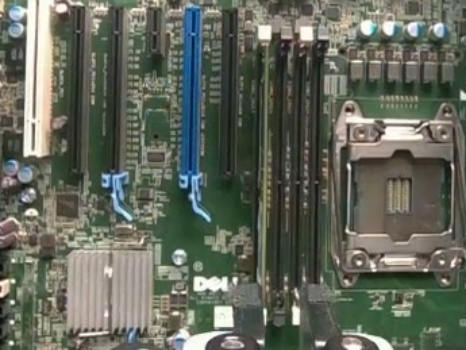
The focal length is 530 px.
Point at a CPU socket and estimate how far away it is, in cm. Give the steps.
Position in the image: (397, 188)
Edge pixels: (400, 119), (400, 272)
Size in pixels = 272 − 119 = 153 px
Real size ≈ 8.5 cm
Depth = focal length × real size / size in pixels = 530 × 8.5 / 153 = 29.4 cm
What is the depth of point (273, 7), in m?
0.299
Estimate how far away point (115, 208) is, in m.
0.276
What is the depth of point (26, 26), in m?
0.287
